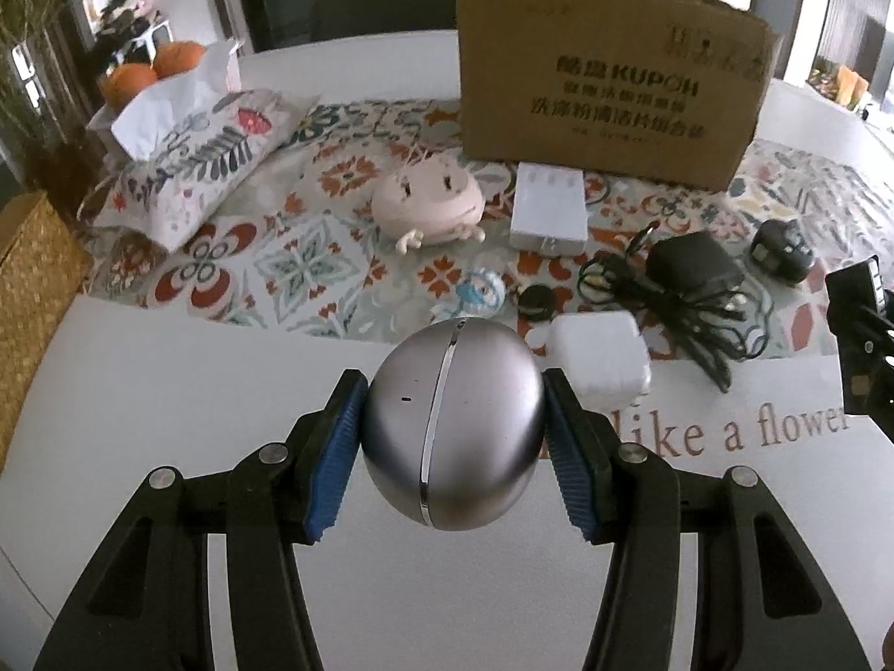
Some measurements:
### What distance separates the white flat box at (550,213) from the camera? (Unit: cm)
approximately 24.7 cm

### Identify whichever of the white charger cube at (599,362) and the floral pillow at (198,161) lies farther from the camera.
the floral pillow

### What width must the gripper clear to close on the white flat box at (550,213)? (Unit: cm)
approximately 5.0 cm

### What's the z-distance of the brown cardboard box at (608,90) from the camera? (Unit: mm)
approximately 238 mm

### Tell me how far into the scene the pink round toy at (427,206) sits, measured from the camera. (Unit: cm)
approximately 22.7 cm

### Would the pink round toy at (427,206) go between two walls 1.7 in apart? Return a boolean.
false

